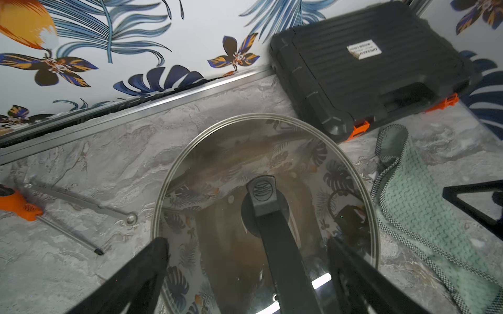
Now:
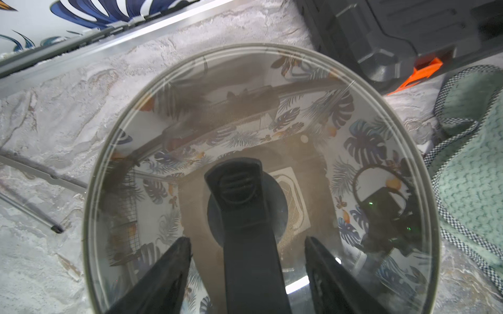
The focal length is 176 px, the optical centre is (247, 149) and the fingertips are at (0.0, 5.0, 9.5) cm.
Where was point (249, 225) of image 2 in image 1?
[271, 212]
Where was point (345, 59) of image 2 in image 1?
[314, 121]
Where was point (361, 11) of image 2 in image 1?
[320, 95]
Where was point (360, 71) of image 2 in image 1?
[323, 129]
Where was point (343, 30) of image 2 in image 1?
[311, 104]
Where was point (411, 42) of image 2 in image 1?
[349, 113]
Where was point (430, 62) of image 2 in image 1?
[363, 123]
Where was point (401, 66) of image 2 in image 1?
[346, 126]
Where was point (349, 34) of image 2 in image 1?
[315, 108]
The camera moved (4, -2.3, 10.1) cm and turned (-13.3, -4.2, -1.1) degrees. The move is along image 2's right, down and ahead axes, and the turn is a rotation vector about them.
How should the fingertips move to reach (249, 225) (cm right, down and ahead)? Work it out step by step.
Match in image 1: (271, 212)
Lens distortion: small
Without the rotation = (271, 212) rotated by (13.3, 4.2, 1.1) degrees = (282, 170)
Parallax in y = 170 - 225 = -55 px
Pixels from centre = 170 - 149 = 21 px
Depth = (focal length * move down - pixels from centre * move ahead) / parallax = (176 * (-2.3) - 21 * 10.1) / (-55) = (-404.8 - 212.1) / (-55) = -616.9 / (-55) = 11.2 cm
Right of the camera: about 0.1 cm
Down from the camera: about 4.6 cm
Offset = (right, down, depth) - fingertips = (0.1, 4.6, 11.2) - (0.0, 5.0, 9.5) = (0.1, -0.4, 1.7) cm
Between the fingers? no
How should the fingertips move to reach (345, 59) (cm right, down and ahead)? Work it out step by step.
Match in image 1: (314, 121)
Lens distortion: small, but non-square pixels can throw off triangulation
Depth: about 21.3 cm
Right of the camera: about 11.9 cm
Down from the camera: about -10.2 cm
Offset = (right, down, depth) - fingertips = (11.9, -10.2, 21.3) - (0.0, 5.0, 9.5) = (11.9, -15.2, 11.8) cm
Between the fingers? no
